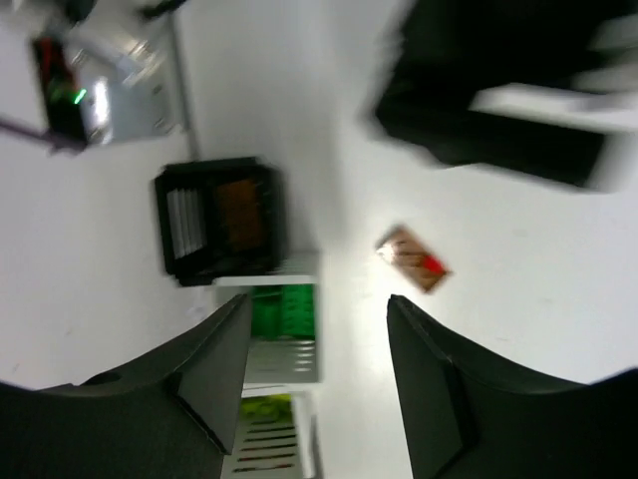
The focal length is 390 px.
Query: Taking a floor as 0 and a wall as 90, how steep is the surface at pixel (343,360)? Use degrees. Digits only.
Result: 0
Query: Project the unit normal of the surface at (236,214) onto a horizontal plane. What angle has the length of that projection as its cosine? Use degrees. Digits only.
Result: 80
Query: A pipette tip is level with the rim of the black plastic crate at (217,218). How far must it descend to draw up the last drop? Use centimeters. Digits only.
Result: 10
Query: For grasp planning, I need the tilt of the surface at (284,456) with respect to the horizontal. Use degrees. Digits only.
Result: 89
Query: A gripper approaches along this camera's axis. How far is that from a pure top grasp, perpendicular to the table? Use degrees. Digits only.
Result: 8
